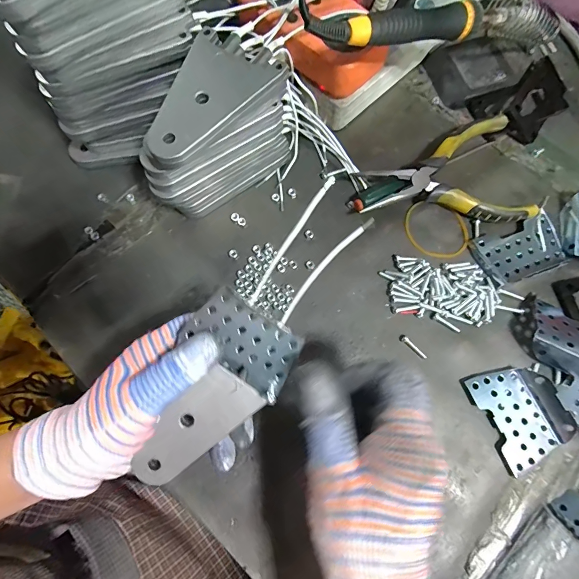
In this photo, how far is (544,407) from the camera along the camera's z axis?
0.894ft

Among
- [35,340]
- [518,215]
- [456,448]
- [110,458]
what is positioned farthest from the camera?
[35,340]

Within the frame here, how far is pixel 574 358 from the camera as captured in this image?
26.9cm

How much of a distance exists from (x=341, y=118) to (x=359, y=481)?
0.290m

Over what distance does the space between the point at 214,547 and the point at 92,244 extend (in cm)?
31.9

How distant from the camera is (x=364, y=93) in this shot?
325 mm

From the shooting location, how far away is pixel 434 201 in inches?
12.24

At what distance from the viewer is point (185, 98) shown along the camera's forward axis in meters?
0.241

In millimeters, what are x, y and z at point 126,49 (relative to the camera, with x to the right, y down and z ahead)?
(-111, -163, 249)

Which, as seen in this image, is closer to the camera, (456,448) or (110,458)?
(110,458)

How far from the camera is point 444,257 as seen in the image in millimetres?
309

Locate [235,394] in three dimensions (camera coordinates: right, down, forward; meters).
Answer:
(-0.034, 0.066, 0.231)

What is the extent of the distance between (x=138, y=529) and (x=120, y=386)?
18.4cm

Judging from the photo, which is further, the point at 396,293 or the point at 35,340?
the point at 35,340

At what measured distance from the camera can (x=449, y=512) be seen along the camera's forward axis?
25.9 cm

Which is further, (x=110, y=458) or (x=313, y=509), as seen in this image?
(x=110, y=458)

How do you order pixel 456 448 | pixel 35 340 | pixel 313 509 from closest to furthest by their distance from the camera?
1. pixel 313 509
2. pixel 456 448
3. pixel 35 340

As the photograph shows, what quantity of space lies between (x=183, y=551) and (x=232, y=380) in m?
0.216

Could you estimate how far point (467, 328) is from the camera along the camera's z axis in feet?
0.959

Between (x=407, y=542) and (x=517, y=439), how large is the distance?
0.491 feet

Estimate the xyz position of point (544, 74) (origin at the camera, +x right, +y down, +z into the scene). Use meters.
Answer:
(0.237, -0.200, 0.341)

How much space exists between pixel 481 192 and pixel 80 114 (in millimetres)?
338

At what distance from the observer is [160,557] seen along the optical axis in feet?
1.011
